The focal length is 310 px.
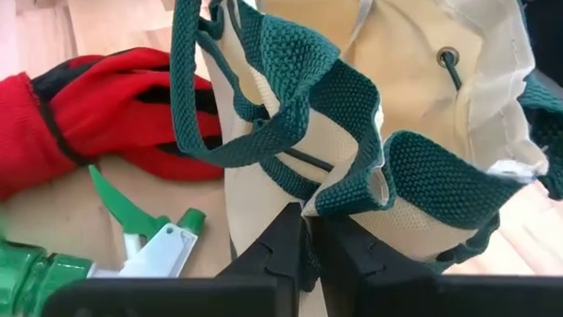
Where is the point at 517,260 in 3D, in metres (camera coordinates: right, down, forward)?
(0.171, 0.074, 0.220)

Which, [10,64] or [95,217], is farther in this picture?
[10,64]

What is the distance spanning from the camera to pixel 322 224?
0.09m

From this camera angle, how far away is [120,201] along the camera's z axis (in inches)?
6.99

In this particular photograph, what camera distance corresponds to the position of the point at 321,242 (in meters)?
0.09

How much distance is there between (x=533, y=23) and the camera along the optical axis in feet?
6.02

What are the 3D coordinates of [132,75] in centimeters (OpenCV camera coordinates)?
(-9.5, -5.3, 19.5)

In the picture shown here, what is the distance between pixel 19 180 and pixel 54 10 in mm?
221

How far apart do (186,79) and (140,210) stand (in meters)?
0.11

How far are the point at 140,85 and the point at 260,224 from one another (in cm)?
12.6

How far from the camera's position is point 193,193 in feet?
0.70

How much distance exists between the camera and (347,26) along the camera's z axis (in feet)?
0.66

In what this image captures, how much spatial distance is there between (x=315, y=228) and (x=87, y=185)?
18.1 cm

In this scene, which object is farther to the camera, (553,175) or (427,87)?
(427,87)

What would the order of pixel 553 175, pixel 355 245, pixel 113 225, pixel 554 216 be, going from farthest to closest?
1. pixel 554 216
2. pixel 113 225
3. pixel 553 175
4. pixel 355 245

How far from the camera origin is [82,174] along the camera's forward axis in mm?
211

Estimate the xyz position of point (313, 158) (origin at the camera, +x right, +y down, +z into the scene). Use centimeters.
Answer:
(1.1, 0.0, 10.1)

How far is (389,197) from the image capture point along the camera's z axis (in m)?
0.09

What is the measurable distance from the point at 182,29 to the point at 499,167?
0.343ft

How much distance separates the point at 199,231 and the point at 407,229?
5.31 inches

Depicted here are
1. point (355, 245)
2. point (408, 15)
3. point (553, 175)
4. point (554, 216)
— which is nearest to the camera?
point (355, 245)

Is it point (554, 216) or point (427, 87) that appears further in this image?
point (554, 216)

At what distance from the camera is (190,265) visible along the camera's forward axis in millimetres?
186
